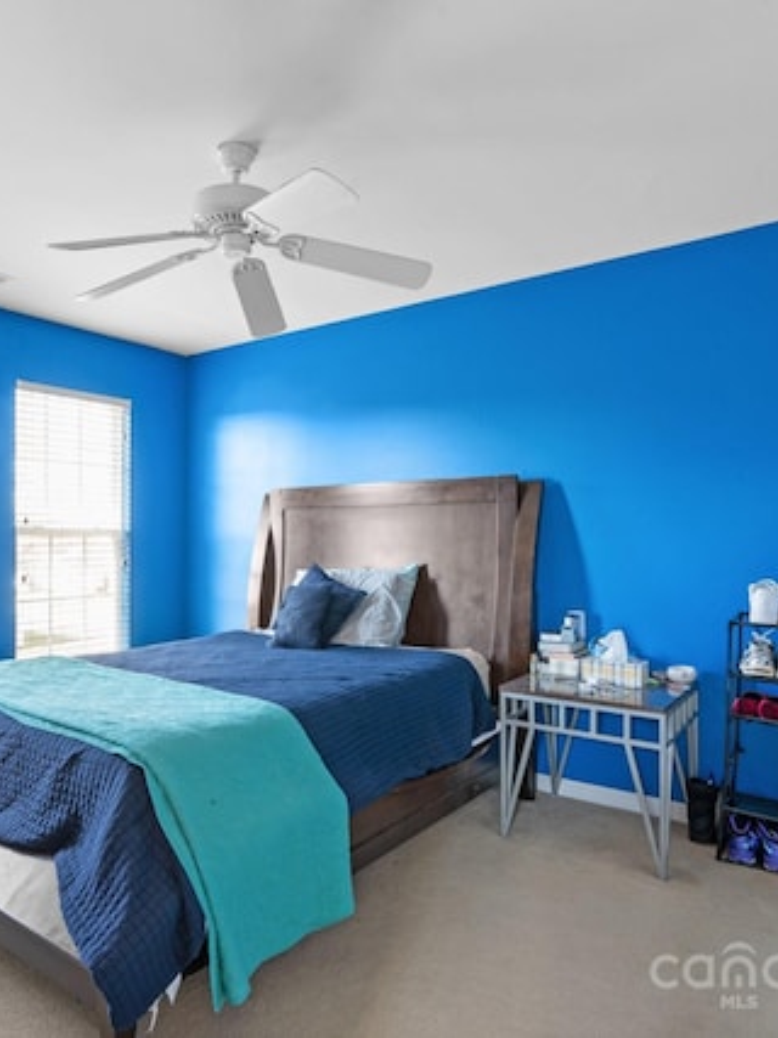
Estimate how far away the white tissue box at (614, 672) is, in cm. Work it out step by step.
Endpoints: (580, 672), (649, 674)
Real size ≈ 29.3 cm
Size in the image = sqrt((649 - 580)^2 + (674 - 672)^2) = 69 px
Focal length ≈ 750 px
Depth = focal length * real size / size in the image = 750 * 29.3 / 69 = 318.5 cm
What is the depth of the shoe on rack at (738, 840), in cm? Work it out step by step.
Endpoints: (741, 814), (741, 865)
Real size ≈ 20.1 cm
Size in the image = 865 - 814 = 51 px
Depth = focal length * real size / size in the image = 750 * 20.1 / 51 = 295.6 cm
